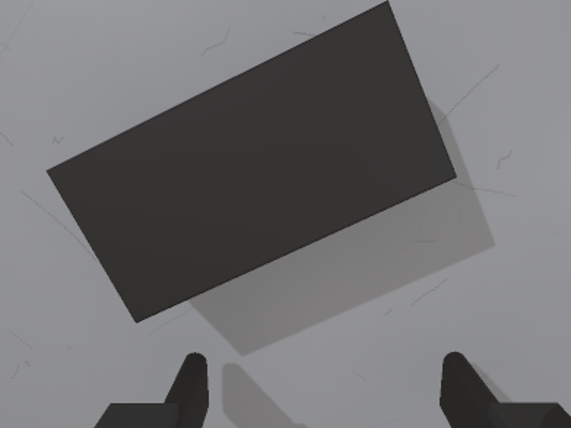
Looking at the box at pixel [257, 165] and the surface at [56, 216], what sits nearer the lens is the box at pixel [257, 165].
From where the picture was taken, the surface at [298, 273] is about fourteen centimetres away.
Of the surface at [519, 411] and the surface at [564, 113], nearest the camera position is the surface at [519, 411].
